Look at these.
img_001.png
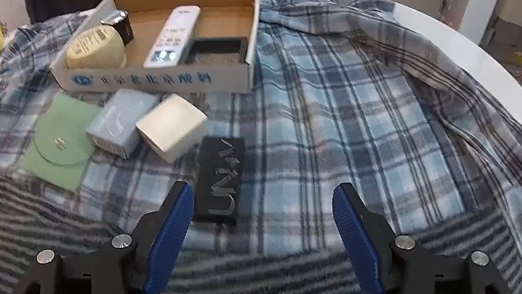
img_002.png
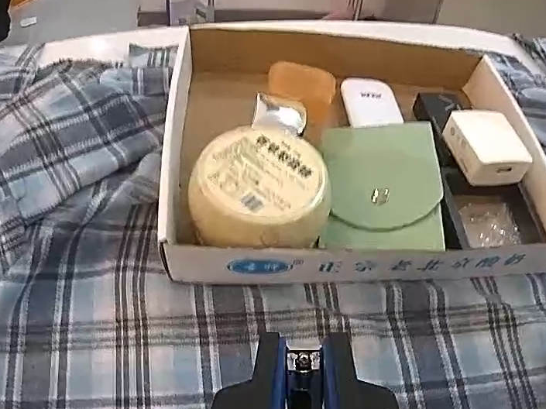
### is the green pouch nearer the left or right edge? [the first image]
left

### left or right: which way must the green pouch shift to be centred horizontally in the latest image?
left

